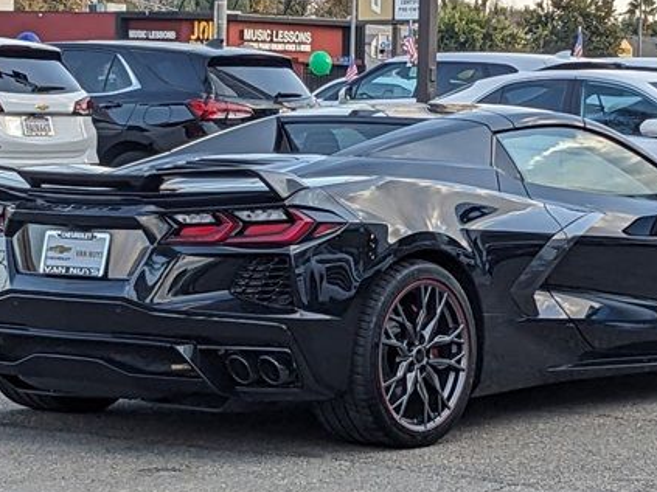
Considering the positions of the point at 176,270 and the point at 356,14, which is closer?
the point at 176,270

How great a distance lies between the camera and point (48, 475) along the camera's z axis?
625cm

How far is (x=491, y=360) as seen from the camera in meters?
6.97

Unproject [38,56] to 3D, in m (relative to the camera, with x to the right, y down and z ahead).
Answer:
(-2.48, -1.62, 15.44)

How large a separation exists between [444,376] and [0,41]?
30.5 feet

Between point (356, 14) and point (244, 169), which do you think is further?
point (356, 14)

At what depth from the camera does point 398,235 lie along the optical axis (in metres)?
6.57

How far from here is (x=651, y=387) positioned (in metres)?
8.33

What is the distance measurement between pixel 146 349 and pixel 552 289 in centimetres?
174

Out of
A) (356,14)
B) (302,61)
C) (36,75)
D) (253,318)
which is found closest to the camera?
(253,318)

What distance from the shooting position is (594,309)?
24.1ft

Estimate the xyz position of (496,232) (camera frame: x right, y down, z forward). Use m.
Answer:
(0.65, -0.05, 6.99)

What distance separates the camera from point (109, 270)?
6.52 m

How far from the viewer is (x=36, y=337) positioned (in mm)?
6669

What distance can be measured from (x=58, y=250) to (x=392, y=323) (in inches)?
49.7

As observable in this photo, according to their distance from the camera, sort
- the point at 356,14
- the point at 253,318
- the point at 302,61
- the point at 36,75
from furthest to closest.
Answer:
the point at 302,61, the point at 356,14, the point at 36,75, the point at 253,318

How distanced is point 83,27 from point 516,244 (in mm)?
51030

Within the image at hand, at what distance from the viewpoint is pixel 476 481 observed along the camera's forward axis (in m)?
6.16

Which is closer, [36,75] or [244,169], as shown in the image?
[244,169]

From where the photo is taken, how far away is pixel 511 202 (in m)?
7.16

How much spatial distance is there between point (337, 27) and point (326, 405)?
190 ft

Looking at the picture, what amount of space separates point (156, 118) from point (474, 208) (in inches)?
418

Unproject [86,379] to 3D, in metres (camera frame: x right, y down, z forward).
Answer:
(-0.89, 0.49, 6.60)
